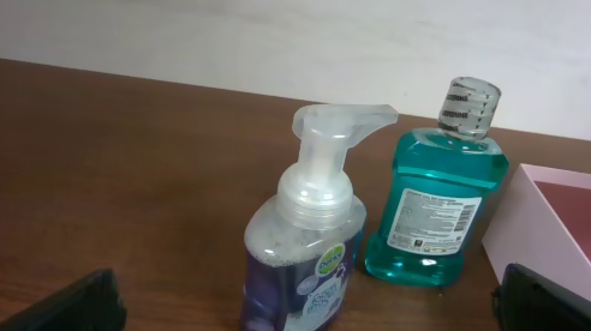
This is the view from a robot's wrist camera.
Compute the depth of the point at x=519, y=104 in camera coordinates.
Depth: 59 cm.
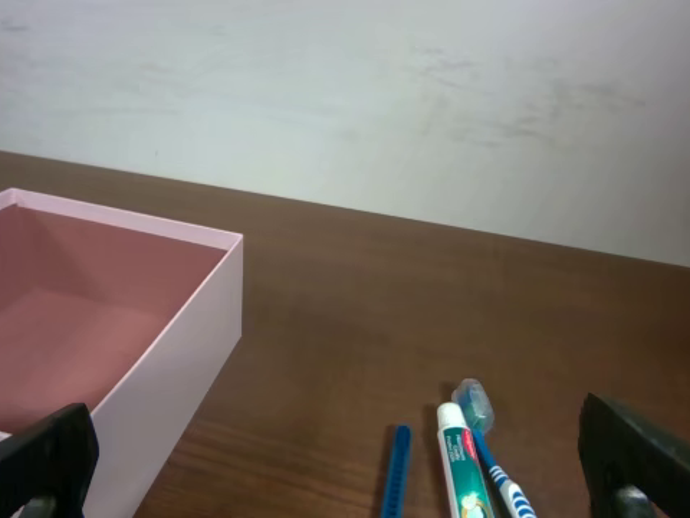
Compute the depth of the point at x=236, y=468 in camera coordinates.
Depth: 27 cm.
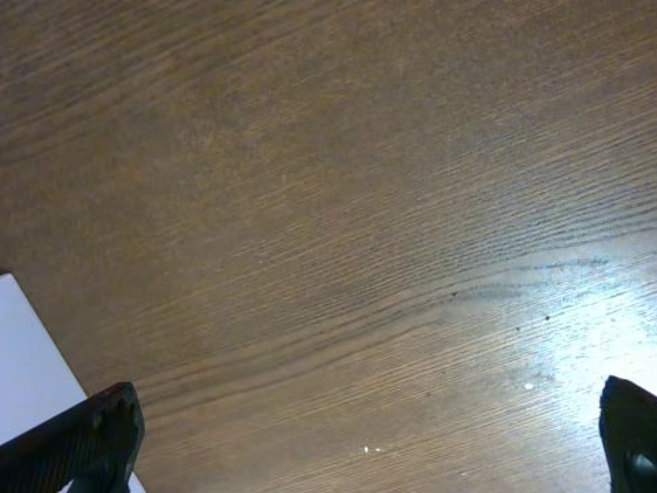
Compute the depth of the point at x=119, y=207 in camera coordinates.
Depth: 24 cm.
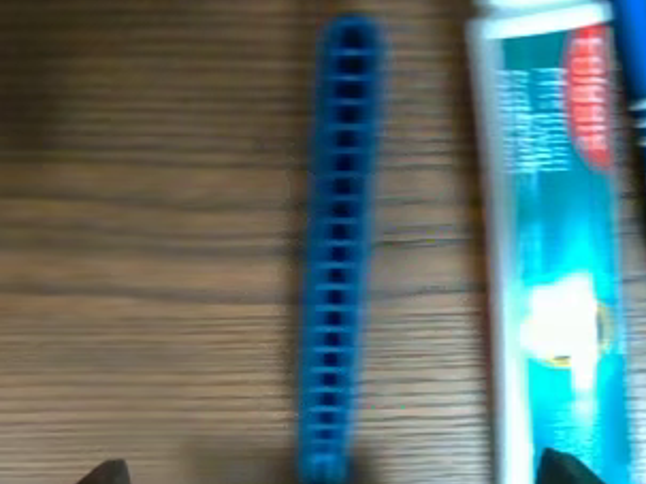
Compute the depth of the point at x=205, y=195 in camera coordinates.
Depth: 14 cm.
